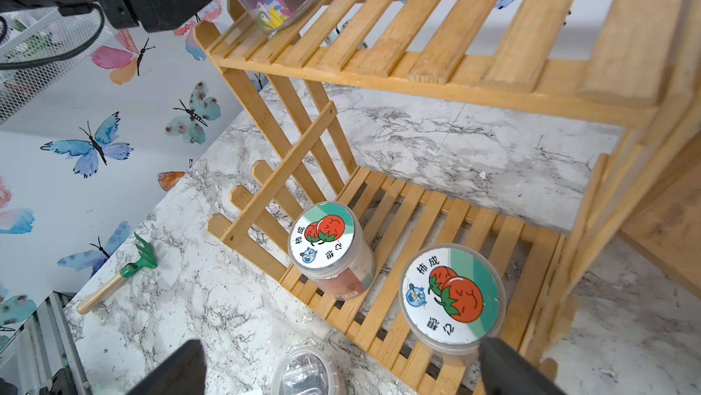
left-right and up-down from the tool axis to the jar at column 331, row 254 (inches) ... 0.2 to the left, then 3.9 down
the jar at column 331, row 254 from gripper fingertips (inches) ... 8.1
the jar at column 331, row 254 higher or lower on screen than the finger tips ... higher
